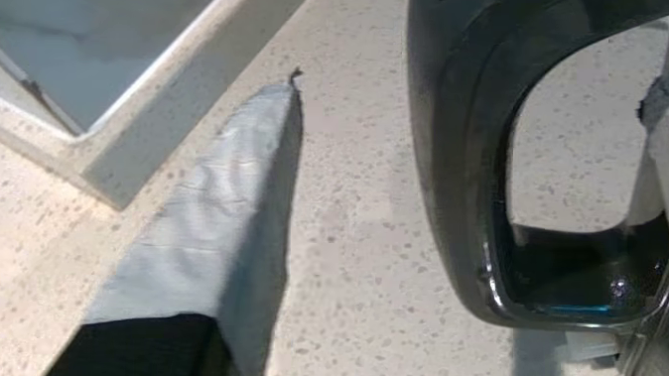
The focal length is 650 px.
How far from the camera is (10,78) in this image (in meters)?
0.33

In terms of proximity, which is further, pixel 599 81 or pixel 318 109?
pixel 318 109

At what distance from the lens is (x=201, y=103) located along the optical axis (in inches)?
15.97

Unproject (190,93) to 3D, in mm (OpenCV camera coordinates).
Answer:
(-85, -57, 393)

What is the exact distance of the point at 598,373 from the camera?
0.27 m

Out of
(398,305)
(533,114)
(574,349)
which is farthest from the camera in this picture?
(533,114)

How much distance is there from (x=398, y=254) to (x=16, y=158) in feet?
0.86

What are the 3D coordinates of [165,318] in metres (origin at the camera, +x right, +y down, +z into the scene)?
(-0.020, 0.016, 0.083)

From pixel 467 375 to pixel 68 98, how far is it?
9.63 inches

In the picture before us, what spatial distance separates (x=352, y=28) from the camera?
41.9cm

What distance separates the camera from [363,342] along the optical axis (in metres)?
0.31

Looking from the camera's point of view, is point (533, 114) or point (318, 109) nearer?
point (533, 114)

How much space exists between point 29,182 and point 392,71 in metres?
0.23

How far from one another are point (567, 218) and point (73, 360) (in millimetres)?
275

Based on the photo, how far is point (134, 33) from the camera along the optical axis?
364 millimetres

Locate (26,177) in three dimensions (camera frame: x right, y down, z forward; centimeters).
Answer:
(-18.8, -0.8, 42.1)

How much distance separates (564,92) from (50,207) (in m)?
0.31

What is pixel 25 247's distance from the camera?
391 mm

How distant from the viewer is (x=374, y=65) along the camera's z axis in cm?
39.8

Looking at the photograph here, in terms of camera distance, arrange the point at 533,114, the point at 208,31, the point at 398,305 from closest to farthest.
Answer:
the point at 398,305, the point at 533,114, the point at 208,31

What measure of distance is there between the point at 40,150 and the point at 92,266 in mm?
71

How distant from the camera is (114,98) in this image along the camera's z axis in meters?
0.37

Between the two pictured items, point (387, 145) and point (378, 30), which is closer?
point (387, 145)
